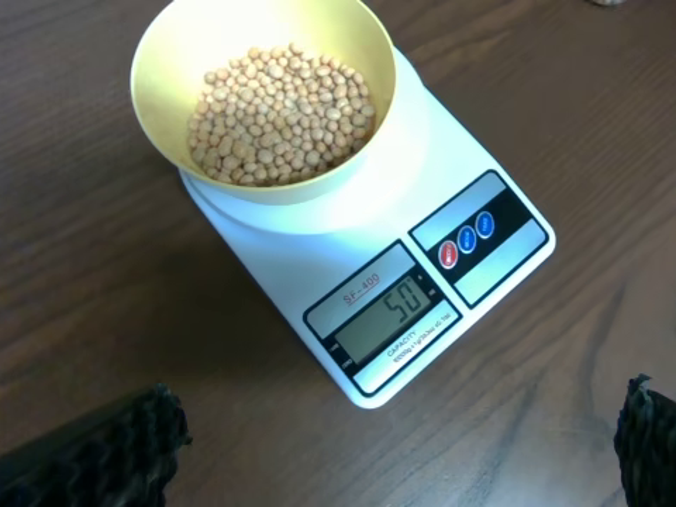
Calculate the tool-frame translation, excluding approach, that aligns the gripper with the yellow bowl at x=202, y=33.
left 10.2 cm and up 7.2 cm
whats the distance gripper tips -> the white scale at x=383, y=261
15.8 cm
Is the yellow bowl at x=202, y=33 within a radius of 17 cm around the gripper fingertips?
no
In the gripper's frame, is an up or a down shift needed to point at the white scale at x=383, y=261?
down
